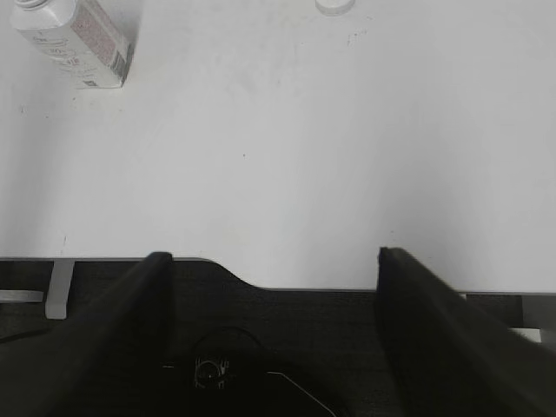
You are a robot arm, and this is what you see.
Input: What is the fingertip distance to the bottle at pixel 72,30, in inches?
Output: ~13.1 inches.
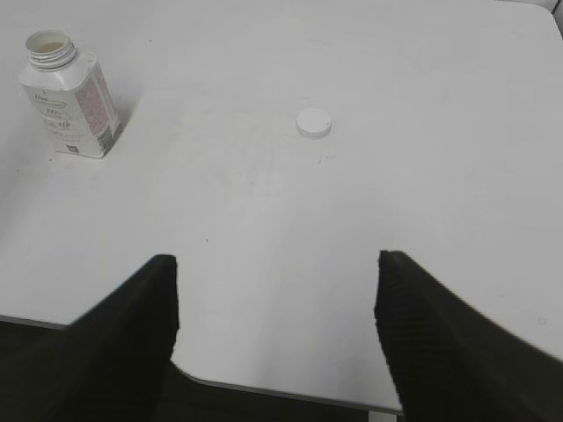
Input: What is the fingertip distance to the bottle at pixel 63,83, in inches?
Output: ~13.5 inches.
